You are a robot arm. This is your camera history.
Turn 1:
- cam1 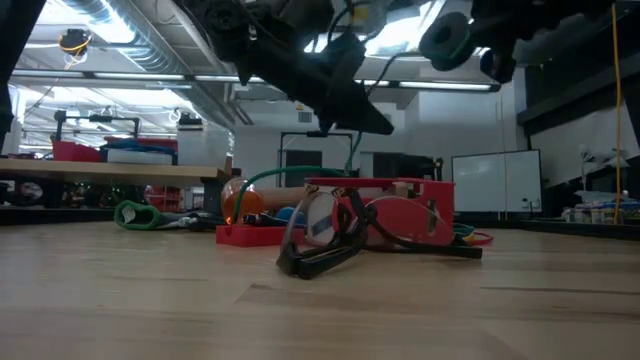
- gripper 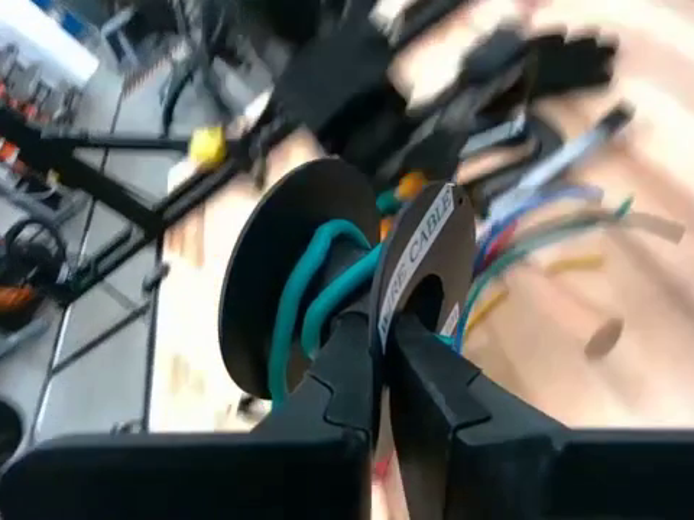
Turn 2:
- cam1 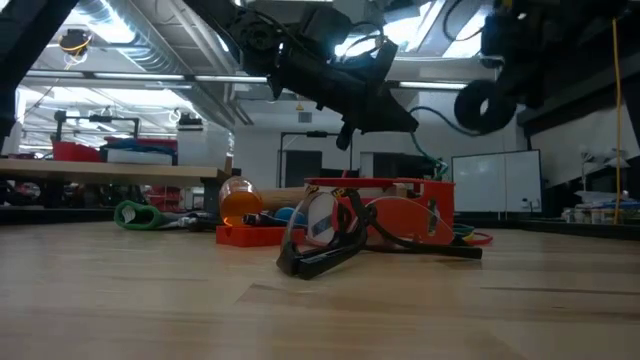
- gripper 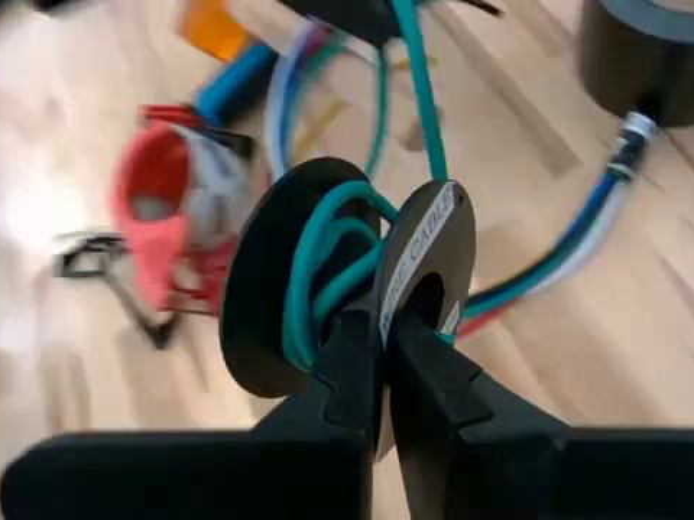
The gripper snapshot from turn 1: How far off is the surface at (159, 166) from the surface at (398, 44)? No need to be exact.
2755 millimeters

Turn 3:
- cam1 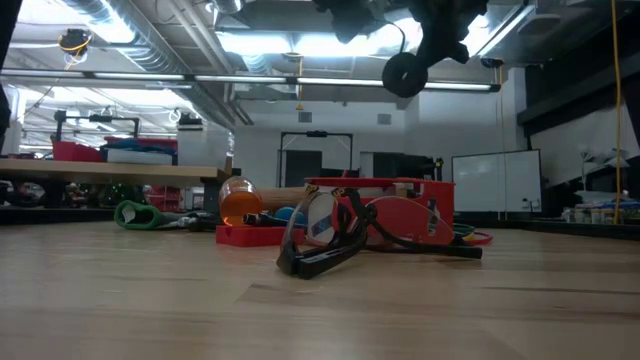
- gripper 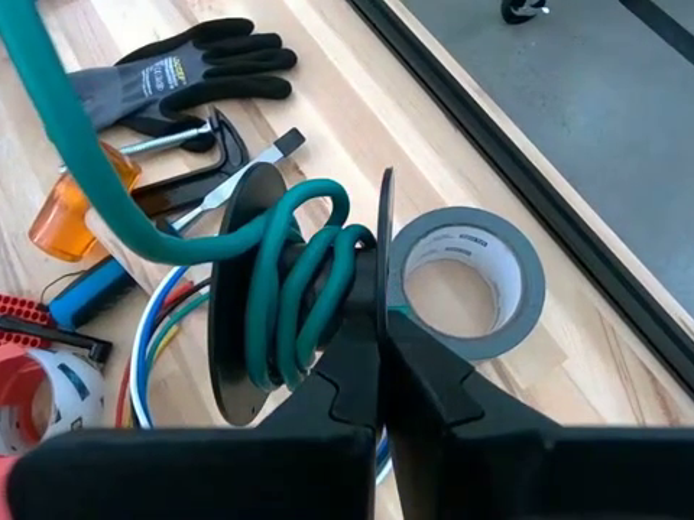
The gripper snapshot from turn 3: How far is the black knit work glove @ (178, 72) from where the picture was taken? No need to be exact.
451 millimeters

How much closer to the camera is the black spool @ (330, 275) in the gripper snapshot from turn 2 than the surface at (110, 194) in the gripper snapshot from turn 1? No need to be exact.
607 millimeters

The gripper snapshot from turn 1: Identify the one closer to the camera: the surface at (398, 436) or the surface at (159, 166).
the surface at (398, 436)

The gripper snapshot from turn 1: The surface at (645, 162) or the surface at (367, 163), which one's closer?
the surface at (367, 163)

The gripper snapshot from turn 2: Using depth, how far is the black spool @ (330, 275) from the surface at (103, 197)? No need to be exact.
375 millimeters

